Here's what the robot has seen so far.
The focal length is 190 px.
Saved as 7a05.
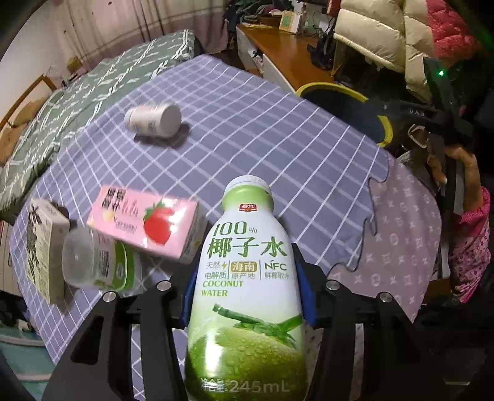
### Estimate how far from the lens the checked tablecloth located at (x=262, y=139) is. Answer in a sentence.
The depth is 22.5 cm.

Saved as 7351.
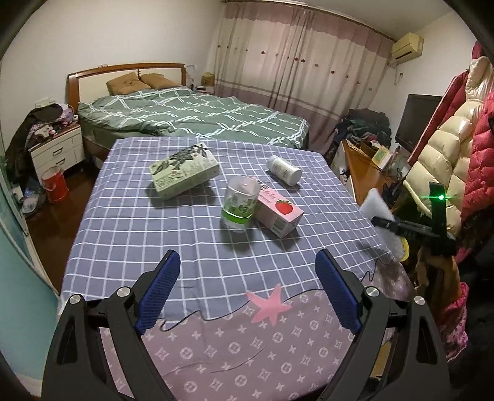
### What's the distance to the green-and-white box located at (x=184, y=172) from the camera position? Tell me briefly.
Close to 31.2 cm.

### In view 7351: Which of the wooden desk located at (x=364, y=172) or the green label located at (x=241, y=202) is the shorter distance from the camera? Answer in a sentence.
The green label is in front.

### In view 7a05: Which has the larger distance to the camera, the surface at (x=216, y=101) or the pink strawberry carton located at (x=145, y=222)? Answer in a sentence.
My answer is the surface at (x=216, y=101).

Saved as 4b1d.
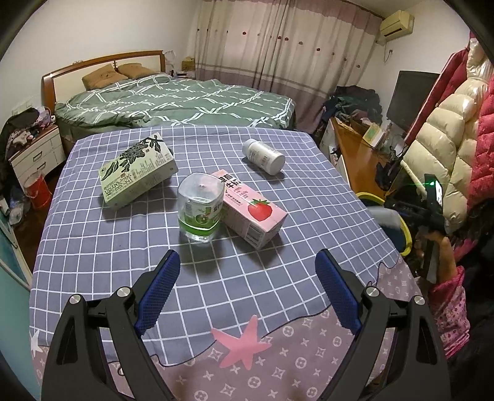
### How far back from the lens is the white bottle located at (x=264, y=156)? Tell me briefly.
34.4 cm or so.

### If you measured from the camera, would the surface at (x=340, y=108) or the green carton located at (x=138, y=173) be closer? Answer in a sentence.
The green carton located at (x=138, y=173) sits closer.

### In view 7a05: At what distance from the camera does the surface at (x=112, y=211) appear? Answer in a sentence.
I'd say 14.7 cm.

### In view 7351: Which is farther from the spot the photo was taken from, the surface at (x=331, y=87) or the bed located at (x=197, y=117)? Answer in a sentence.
The surface at (x=331, y=87) is the more distant one.

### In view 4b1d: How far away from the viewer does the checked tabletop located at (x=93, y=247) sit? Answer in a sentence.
The depth is 18.2 cm.

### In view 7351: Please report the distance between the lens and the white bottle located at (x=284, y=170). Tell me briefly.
About 42.5 cm.

